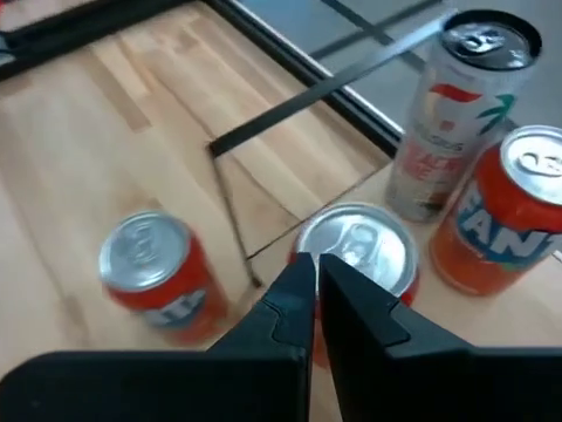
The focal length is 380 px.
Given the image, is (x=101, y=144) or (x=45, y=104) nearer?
(x=101, y=144)

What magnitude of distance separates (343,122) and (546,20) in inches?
81.84

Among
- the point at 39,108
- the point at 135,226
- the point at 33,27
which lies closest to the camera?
the point at 135,226

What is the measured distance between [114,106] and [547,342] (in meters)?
0.51

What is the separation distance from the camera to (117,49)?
53.9cm

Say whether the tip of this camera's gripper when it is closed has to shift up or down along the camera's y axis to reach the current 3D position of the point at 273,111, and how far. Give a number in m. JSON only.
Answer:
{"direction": "up", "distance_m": 0.072}

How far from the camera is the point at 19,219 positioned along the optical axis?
395mm

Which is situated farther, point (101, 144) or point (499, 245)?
point (101, 144)

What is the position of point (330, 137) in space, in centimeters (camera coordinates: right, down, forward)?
(5.7, -8.4, 43.3)

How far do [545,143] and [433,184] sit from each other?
0.08 meters

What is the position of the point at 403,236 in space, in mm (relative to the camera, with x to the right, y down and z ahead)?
(57, 12, 177)

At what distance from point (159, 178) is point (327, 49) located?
5.385 ft

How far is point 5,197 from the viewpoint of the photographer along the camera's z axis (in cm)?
41.1

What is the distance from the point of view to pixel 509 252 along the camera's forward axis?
0.22m

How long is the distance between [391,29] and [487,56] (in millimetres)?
1951

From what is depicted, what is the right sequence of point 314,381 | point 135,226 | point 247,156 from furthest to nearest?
point 247,156 > point 314,381 > point 135,226

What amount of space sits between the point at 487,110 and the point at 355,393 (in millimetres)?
193

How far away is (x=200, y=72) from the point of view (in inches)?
19.90

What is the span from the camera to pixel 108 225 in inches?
15.19

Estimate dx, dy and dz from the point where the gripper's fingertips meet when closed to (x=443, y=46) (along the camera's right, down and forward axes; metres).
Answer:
(0.076, -0.107, 0.093)

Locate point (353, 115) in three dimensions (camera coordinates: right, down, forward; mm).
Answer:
(83, -110, 437)

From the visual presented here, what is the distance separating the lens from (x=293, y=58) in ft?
1.62

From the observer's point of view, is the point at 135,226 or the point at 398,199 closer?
the point at 135,226

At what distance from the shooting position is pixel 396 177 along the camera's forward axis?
0.984ft

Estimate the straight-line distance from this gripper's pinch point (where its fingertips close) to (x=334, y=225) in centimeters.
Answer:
7.3

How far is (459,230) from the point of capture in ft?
0.79

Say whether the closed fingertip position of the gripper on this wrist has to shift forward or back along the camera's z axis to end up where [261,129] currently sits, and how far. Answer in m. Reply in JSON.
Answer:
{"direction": "forward", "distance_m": 0.096}
